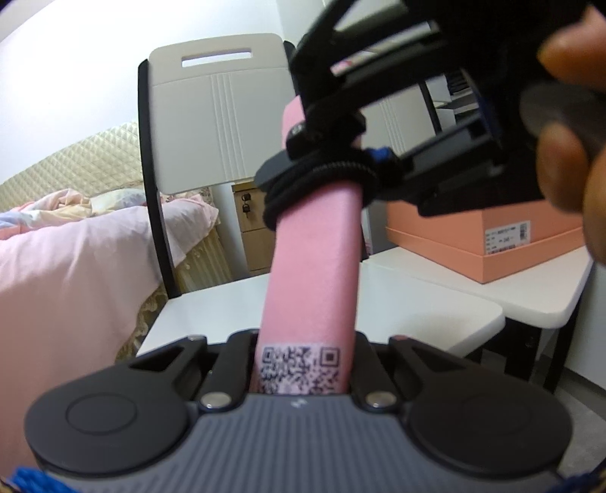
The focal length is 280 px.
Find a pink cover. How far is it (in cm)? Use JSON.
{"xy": [308, 322], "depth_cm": 8.4}
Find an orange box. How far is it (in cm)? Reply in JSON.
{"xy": [487, 245], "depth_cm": 27.4}
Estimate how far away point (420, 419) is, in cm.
4.9
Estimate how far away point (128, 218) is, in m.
0.477
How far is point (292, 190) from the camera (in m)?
0.103
